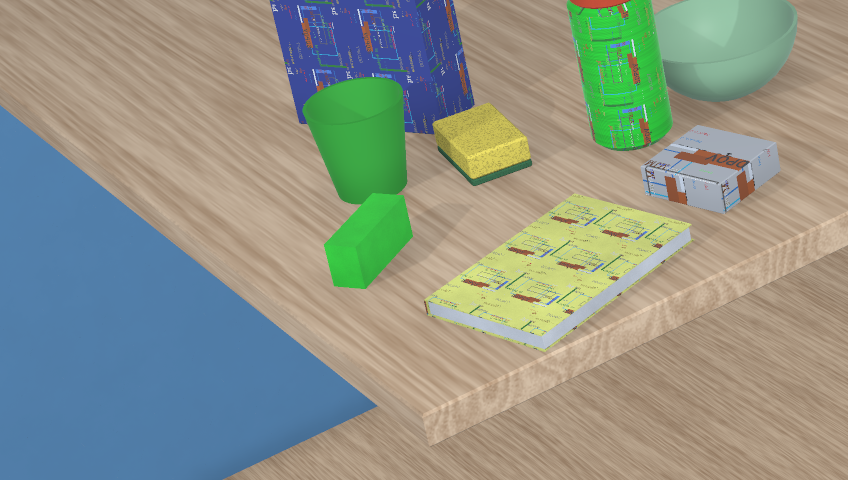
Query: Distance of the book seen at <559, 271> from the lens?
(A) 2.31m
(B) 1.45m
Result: A
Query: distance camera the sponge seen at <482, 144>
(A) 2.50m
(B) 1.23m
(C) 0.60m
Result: A
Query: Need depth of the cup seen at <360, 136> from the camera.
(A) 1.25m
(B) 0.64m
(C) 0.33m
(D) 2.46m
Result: D
